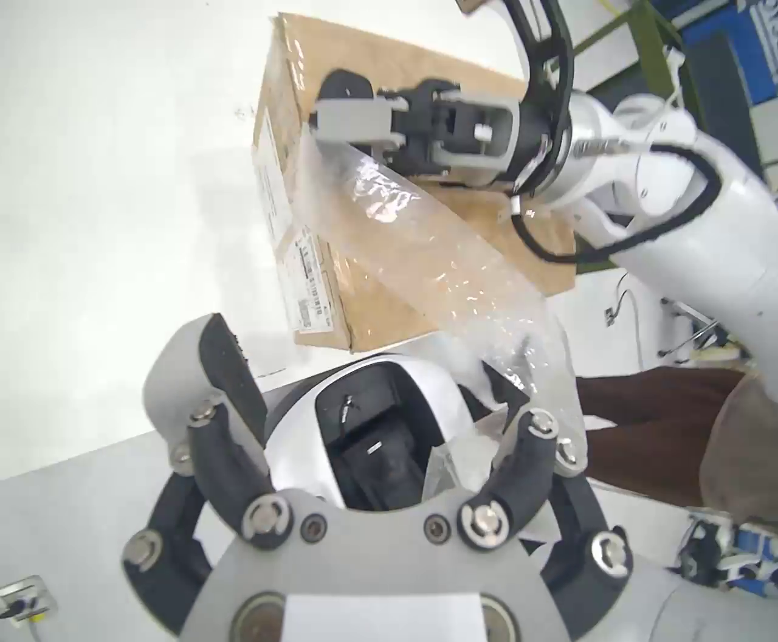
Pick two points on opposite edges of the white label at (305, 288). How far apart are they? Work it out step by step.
Real span: about 8.8 cm
Edges: (297, 234), (312, 332)
Span in the image = sqrt((312 - 297)^2 + (332 - 234)^2) = 99 px
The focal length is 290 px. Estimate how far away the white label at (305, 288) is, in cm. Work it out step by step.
Distance = focal length * real span / span in the image = 290 * 8.8 / 99 = 25.8 cm
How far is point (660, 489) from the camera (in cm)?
67.2
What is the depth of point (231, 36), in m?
0.319
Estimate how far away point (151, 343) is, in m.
0.279
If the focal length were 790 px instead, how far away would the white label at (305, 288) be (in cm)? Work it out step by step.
Distance = focal length * real span / span in the image = 790 * 8.8 / 99 = 70.2 cm
